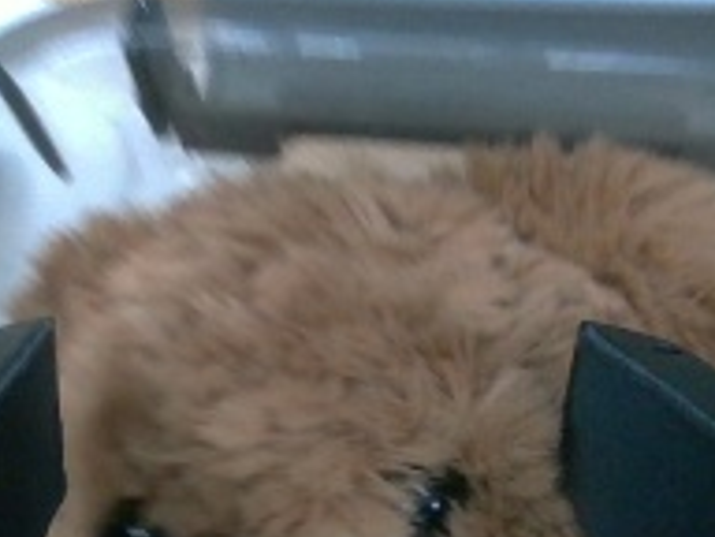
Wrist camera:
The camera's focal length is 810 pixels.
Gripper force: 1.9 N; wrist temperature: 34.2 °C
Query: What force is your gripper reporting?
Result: My gripper is reporting a force of 1.9 N.
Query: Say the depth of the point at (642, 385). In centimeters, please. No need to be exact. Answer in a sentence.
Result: The point at (642, 385) lies at roughly 8 cm from the camera.
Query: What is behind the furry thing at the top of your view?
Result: A smooth, shiny grey surface.
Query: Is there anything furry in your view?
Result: Yes, there is.
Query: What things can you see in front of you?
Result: I can see a fluffy brown plush toy with shiny dark eyes, a grey bar-like surface behind it, something white at the upper left, and my two dark gripper fingers.
